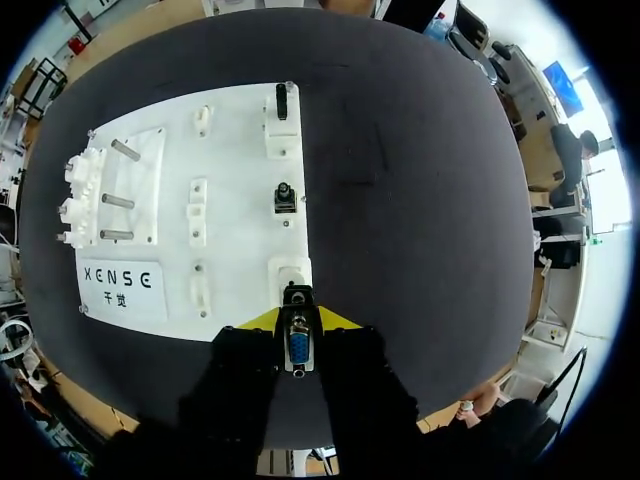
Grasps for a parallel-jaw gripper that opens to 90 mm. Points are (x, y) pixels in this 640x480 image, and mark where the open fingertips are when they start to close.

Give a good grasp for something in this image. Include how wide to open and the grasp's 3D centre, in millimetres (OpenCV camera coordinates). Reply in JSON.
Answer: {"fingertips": [[261, 98], [307, 125]], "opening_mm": 49, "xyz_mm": [-20, -102, 154]}

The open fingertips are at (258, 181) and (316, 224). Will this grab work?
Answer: Yes

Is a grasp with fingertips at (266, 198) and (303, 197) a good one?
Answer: Yes

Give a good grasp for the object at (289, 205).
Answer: [[261, 203], [309, 204]]

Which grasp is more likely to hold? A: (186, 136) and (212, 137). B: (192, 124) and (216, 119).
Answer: B

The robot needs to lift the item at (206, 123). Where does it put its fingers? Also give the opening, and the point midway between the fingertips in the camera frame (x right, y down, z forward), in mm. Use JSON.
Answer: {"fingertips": [[189, 120], [221, 118]], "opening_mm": 35, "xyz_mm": [-100, -111, 167]}

